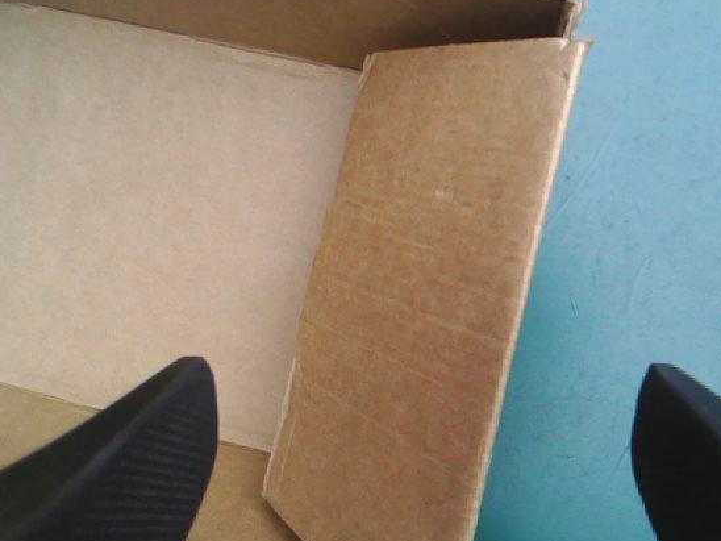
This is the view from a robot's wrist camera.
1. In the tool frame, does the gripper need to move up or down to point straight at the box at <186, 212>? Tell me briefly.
It's down.
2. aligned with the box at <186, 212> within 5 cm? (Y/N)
N
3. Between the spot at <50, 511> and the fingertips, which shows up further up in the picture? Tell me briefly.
The fingertips are further up in the picture.
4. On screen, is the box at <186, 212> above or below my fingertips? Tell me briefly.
In the picture, the box at <186, 212> is above the fingertips.
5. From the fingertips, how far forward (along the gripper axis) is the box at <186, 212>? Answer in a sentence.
Ignoring sideways offset, the box at <186, 212> is ahead of the fingertips along the approach axis by 7.0 in.
